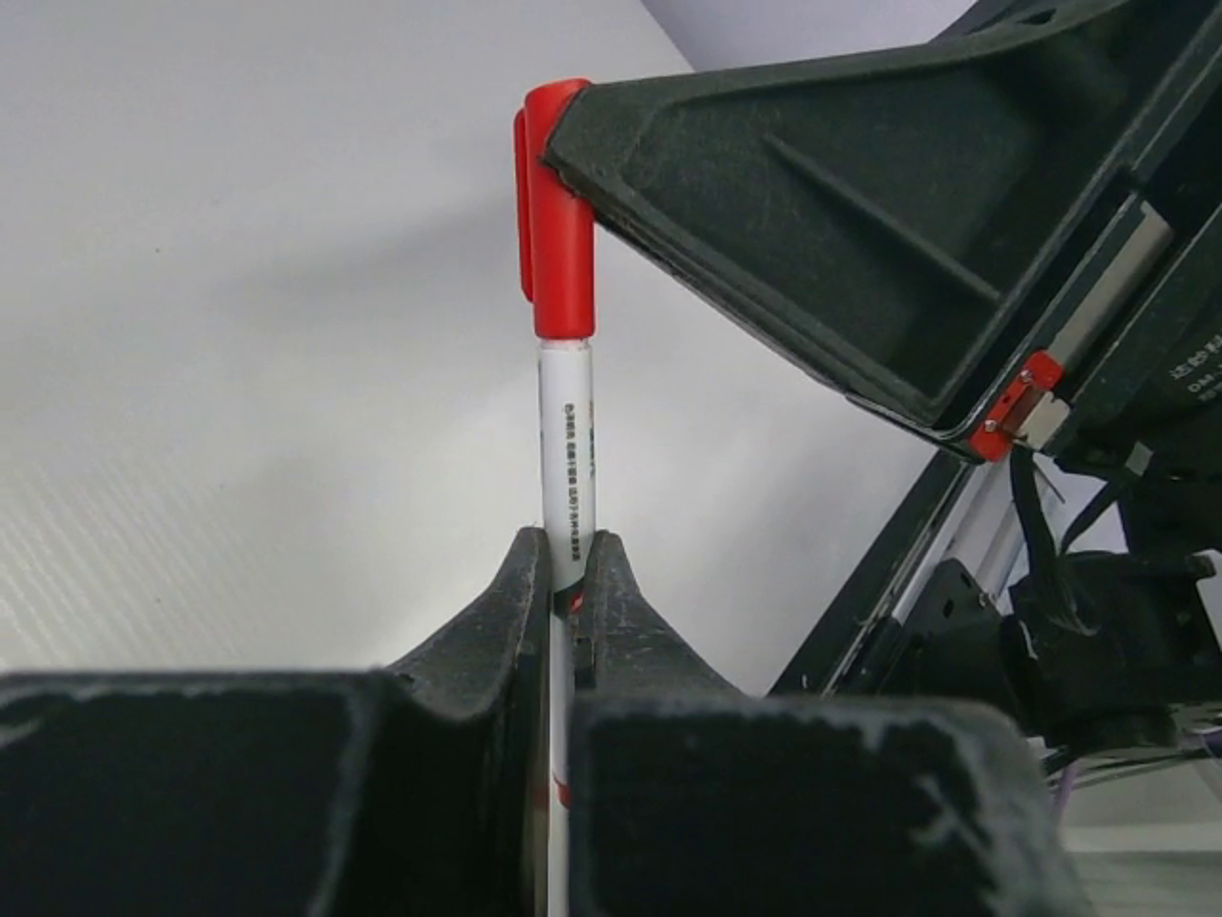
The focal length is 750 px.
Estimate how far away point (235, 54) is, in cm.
36.1
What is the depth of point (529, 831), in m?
0.070
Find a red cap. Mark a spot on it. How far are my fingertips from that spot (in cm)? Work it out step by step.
Where the fingertips would meet: pixel (615, 558), depth ≈ 14.9 cm
Red cap: pixel (554, 218), depth ≈ 12.6 cm
Ahead = object depth - fingertip depth = 12.6 - 14.9 = -2.3 cm
Right of the fingertips ≈ -1.0 cm
Down from the fingertips ≈ -6.0 cm
Straight-line distance = √(ahead² + right² + down²) = √((-2.3)² + (-1.0)² + (-6.0)²) = 6.5 cm
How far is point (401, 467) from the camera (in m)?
0.317
